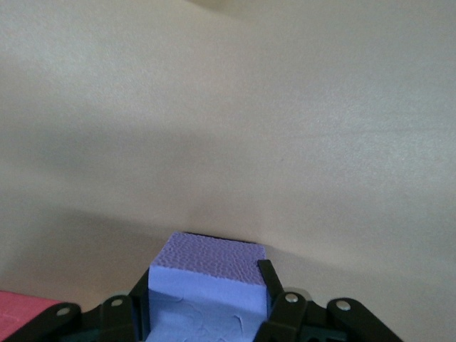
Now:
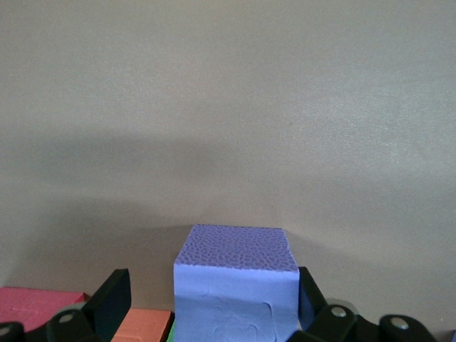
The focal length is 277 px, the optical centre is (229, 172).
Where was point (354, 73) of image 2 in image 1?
[348, 117]
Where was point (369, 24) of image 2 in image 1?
[366, 72]
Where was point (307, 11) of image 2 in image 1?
[308, 54]
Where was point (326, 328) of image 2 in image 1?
on the gripper
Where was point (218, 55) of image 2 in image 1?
[218, 87]
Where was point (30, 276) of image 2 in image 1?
[16, 279]
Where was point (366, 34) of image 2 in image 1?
[362, 81]
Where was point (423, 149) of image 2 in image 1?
[408, 196]
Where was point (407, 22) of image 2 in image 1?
[402, 74]
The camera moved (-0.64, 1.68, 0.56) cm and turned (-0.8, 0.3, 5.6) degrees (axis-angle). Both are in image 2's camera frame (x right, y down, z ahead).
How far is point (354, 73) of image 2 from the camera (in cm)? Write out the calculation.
Same point in image 1: (348, 117)
Lens distortion: small
Corrected for the turn = (348, 117) rotated by (0.8, -0.3, -5.6) degrees = (341, 102)
Disparity in y = 102 − 73 = 29 px
Pixels from centre = 102 − 172 = -70 px
Depth = (focal length × move down − pixels from centre × move ahead) / disparity = (277 × 1.68 − (-70) × 0.56) / 29 = (465.36 − (-39.2)) / 29 = 504.56 / 29 = 17.4 cm
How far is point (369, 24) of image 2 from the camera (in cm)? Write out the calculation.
Same point in image 1: (366, 72)
Lens distortion: small
Corrected for the turn = (366, 72) rotated by (0.8, -0.3, -5.6) degrees = (354, 55)
Disparity in y = 55 − 24 = 31 px
Pixels from centre = 55 − 172 = -117 px
Depth = (focal length × move down − pixels from centre × move ahead) / disparity = (277 × 1.68 − (-117) × 0.56) / 31 = (465.36 − (-65.52)) / 31 = 530.88 / 31 = 17.1 cm
